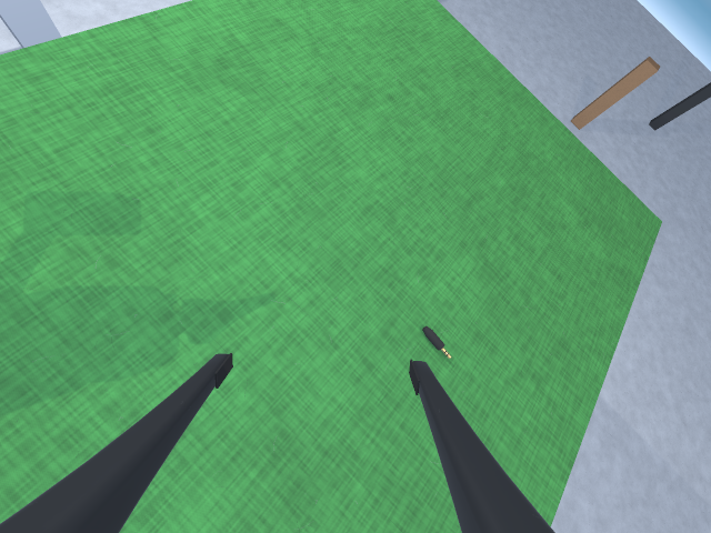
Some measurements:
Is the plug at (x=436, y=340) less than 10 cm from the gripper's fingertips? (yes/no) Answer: No.
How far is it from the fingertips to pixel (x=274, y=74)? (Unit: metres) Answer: 0.364 m in a straight line.
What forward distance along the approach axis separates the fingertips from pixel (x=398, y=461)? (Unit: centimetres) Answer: Looks like 10.0 cm.
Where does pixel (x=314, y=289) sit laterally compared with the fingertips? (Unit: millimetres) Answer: About 23 mm to the left, I think.
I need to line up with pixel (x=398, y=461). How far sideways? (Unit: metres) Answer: About 0.054 m to the right, I think.
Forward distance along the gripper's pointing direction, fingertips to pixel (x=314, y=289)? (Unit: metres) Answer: About 0.161 m, forward only.
